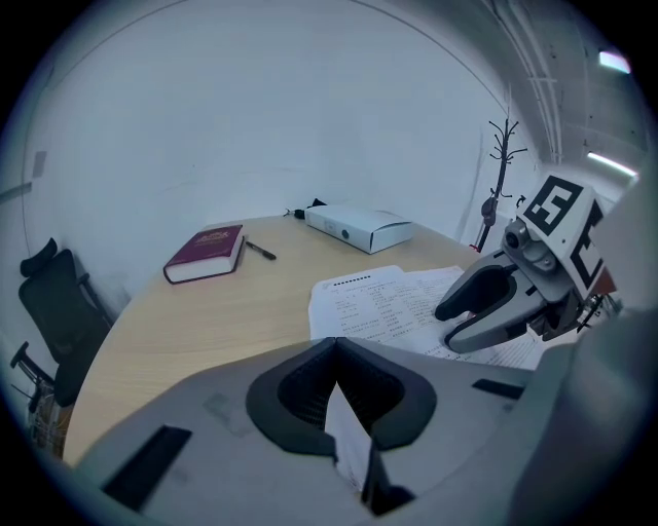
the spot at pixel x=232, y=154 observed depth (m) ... 0.521
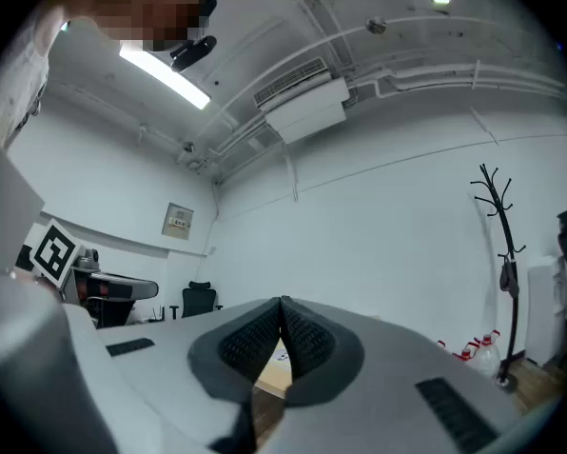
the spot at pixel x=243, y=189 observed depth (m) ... 2.411
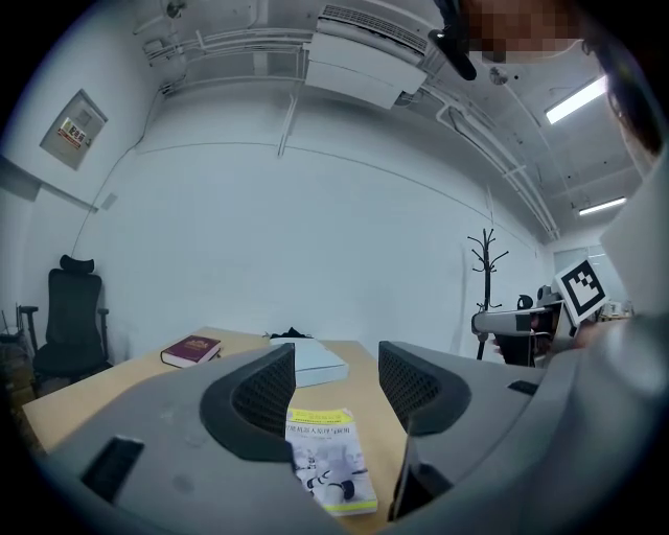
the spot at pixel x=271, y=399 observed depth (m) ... 0.061
